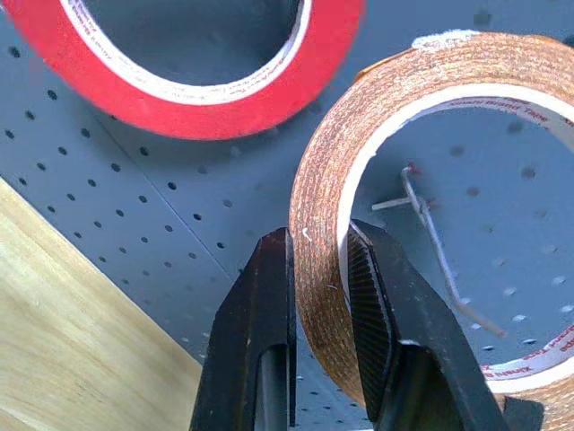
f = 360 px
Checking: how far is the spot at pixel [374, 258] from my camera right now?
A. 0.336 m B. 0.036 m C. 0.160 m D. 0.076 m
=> D. 0.076 m
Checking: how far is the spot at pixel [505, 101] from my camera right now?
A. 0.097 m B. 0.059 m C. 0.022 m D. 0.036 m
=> A. 0.097 m
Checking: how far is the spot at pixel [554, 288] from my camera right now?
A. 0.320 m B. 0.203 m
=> B. 0.203 m
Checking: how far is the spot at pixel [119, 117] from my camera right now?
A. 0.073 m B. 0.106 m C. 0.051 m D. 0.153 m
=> D. 0.153 m
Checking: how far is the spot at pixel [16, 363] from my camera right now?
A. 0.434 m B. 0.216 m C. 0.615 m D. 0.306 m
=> B. 0.216 m
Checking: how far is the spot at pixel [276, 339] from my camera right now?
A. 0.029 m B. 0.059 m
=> B. 0.059 m
